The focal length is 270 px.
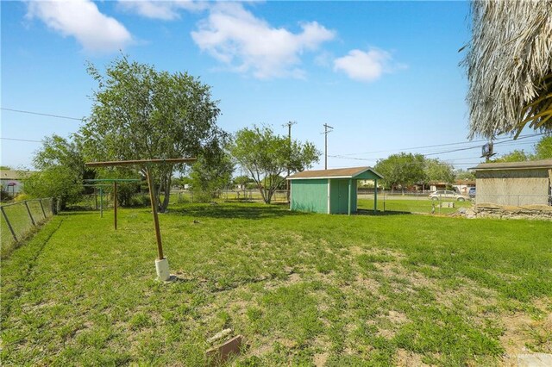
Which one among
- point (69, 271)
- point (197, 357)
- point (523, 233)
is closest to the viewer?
point (197, 357)

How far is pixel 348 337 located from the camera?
2.92 metres

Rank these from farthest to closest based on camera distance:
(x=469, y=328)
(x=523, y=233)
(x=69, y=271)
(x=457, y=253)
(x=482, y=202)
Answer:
(x=482, y=202), (x=523, y=233), (x=457, y=253), (x=69, y=271), (x=469, y=328)

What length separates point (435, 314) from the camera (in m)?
3.39

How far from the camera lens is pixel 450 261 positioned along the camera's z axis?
5.68 meters

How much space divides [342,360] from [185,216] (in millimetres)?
12477

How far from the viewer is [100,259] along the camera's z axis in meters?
5.87

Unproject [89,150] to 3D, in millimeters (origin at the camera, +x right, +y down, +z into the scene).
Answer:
(-9702, -1725, 14000)

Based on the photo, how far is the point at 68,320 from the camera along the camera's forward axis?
131 inches

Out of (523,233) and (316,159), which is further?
(316,159)

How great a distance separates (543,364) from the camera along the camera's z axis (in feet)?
7.77

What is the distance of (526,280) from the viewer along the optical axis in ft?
14.7

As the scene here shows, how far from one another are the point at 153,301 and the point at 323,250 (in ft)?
13.4

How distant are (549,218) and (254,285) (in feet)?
47.5

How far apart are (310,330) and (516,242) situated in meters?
7.66

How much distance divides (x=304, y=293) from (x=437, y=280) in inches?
95.5

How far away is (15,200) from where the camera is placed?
20.2 meters

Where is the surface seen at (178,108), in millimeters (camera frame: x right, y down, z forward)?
(-5285, -4028, 14547)

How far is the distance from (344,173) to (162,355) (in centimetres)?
1380

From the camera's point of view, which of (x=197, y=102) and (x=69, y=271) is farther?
(x=197, y=102)

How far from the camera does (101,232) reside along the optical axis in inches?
362

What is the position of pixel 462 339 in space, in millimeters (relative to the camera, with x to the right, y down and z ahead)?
(1976, 1657, 2852)

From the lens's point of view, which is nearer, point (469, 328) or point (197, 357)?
point (197, 357)
